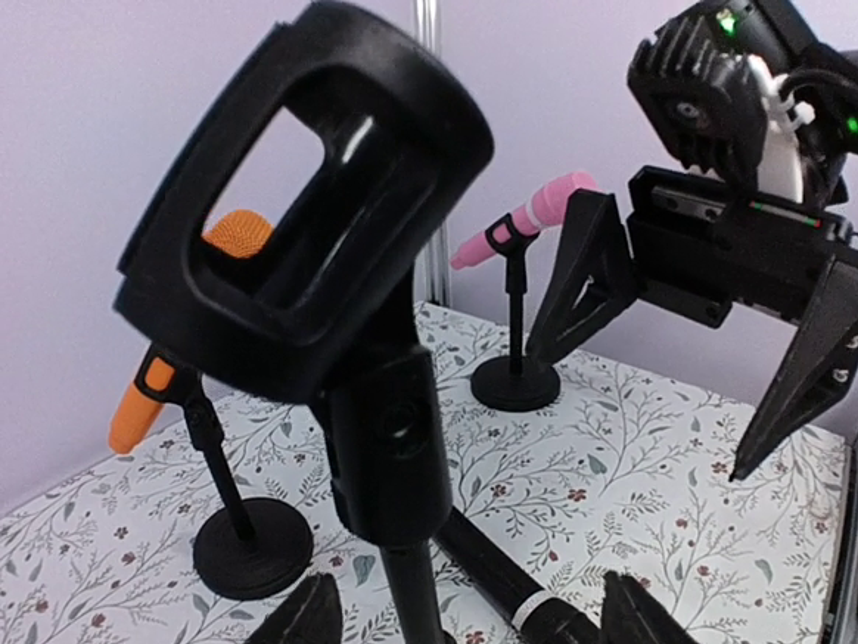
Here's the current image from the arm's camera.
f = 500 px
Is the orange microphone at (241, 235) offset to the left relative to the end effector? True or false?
True.
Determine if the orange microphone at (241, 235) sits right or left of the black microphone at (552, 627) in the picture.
Left.
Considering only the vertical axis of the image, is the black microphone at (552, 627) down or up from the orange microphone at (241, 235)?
Down.
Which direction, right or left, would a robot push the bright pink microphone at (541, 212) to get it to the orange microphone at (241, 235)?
Left.
